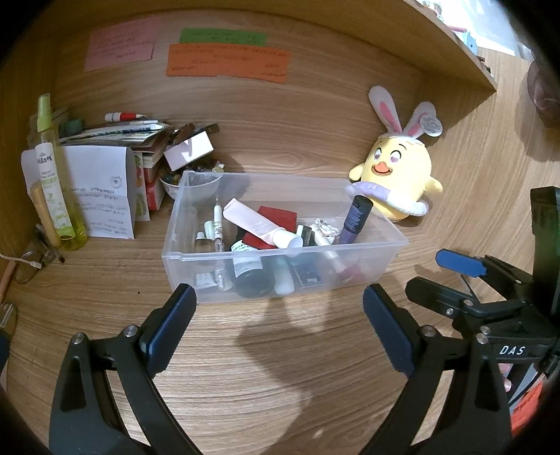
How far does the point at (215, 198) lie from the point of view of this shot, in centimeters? Roughly 29.9 cm
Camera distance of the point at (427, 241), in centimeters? Roughly 37.8 cm
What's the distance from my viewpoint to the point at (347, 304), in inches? Roughly 9.1 in
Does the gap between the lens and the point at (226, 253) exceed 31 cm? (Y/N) N
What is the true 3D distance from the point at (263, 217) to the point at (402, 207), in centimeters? Roughly 24.2 cm
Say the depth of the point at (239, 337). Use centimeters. Roughly 18.0 cm
